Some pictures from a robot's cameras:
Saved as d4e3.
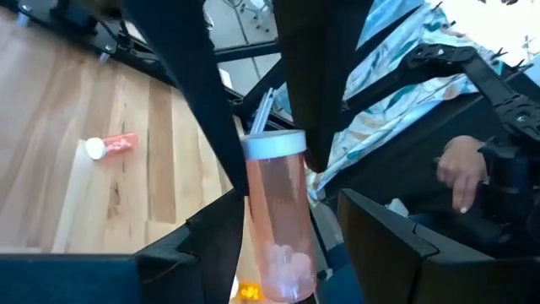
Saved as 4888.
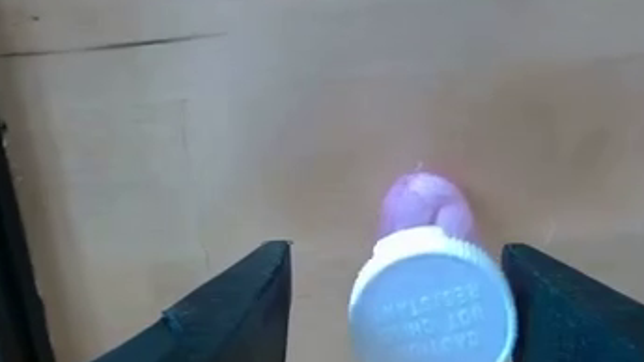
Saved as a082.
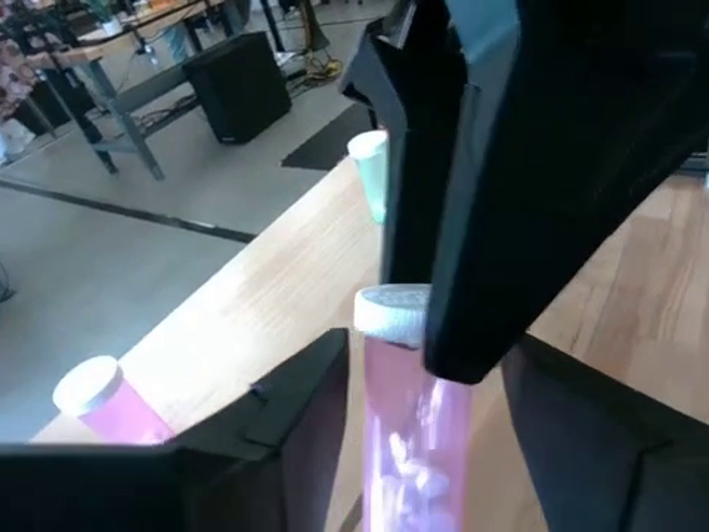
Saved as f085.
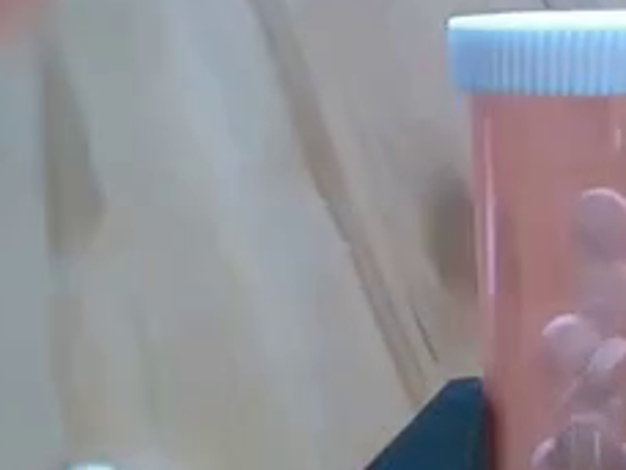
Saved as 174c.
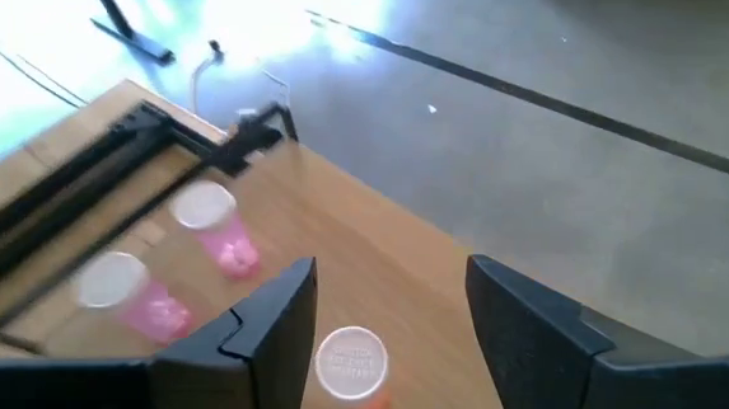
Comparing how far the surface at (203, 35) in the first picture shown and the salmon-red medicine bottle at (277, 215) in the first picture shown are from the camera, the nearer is the surface at (203, 35) in the first picture shown.
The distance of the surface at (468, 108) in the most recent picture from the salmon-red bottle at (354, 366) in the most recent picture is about 1.66 m.
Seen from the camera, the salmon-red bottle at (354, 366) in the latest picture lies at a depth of 0.15 m.
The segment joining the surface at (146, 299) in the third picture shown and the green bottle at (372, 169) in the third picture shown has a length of 2.14 m.
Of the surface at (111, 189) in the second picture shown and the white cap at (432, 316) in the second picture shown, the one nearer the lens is the white cap at (432, 316) in the second picture shown.
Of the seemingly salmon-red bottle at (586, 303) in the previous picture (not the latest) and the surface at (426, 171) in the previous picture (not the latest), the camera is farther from the surface at (426, 171) in the previous picture (not the latest).
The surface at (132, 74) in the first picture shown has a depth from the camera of 0.50 m.
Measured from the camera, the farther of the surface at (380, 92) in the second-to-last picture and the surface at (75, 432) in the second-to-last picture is the surface at (75, 432) in the second-to-last picture.
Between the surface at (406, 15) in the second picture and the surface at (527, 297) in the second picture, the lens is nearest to the surface at (527, 297) in the second picture.
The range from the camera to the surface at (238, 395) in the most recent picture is 0.05 m.
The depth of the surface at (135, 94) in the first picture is 0.47 m.
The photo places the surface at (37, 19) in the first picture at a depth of 0.40 m.
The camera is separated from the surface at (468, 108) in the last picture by 1.69 m.
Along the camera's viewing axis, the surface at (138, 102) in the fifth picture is 0.57 m out.
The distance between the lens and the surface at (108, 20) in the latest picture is 2.32 m.
